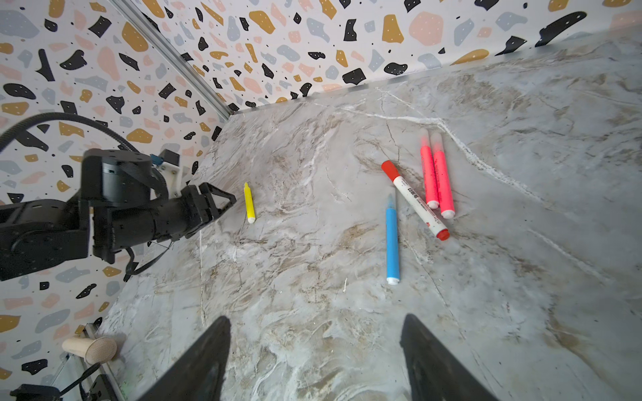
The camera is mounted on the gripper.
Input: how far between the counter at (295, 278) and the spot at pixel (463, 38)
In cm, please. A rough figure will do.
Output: 49
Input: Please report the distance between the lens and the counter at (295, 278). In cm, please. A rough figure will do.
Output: 36
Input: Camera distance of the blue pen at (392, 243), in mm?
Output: 300
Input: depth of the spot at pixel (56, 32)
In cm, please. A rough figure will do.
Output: 53
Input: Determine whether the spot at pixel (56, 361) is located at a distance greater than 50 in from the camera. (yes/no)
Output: No
